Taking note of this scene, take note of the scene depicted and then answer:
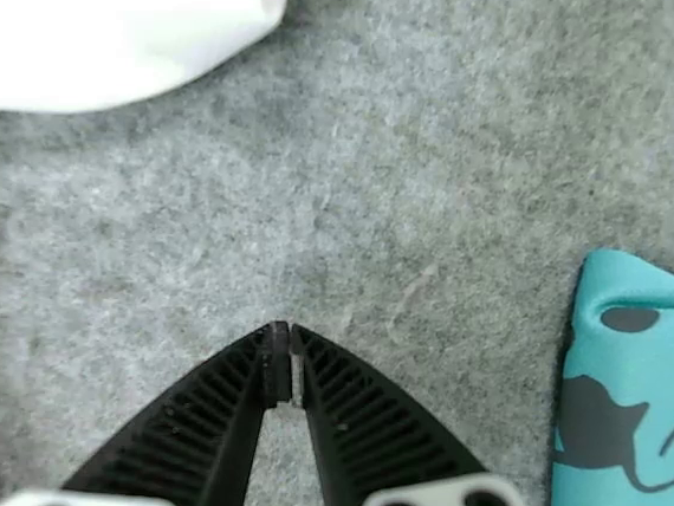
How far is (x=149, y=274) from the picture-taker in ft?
0.443

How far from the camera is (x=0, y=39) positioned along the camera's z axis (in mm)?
112

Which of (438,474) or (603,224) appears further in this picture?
(603,224)

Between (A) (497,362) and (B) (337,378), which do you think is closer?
(B) (337,378)

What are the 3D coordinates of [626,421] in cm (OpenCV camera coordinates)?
(7.1, 4.2, 13.7)

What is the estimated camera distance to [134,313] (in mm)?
136

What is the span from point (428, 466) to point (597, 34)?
0.359 ft

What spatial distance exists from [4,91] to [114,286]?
0.167 feet

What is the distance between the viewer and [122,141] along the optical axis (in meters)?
0.130

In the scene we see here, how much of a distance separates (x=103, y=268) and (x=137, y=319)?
1.6cm

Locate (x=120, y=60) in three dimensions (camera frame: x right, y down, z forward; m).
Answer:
(-0.047, -0.042, 0.116)

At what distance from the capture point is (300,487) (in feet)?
0.482

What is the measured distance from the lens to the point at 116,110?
128mm

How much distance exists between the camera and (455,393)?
0.146m

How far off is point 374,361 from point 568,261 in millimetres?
57

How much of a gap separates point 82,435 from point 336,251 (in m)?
0.083

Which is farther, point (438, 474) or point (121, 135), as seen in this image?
point (121, 135)

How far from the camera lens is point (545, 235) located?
143 millimetres

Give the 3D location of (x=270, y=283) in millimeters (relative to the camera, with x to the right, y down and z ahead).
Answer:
(-17, 8, 138)

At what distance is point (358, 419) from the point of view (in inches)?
3.75

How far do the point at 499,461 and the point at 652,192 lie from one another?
0.267ft
